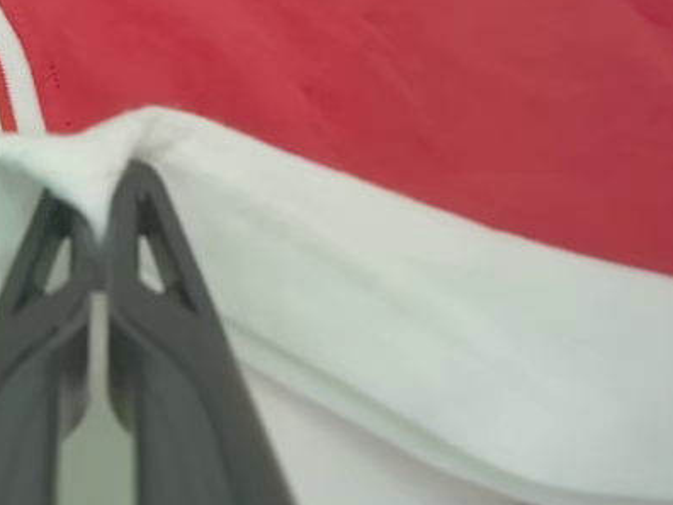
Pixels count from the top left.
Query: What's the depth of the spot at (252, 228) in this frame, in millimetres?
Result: Close to 128 millimetres.
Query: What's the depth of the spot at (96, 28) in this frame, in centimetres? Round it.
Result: It's about 19 centimetres away.
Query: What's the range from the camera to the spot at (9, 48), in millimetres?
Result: Roughly 177 millimetres.
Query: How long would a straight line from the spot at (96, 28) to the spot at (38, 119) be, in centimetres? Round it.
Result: I'd say 3 centimetres.
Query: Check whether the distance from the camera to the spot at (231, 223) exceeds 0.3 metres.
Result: no
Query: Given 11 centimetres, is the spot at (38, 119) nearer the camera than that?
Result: no
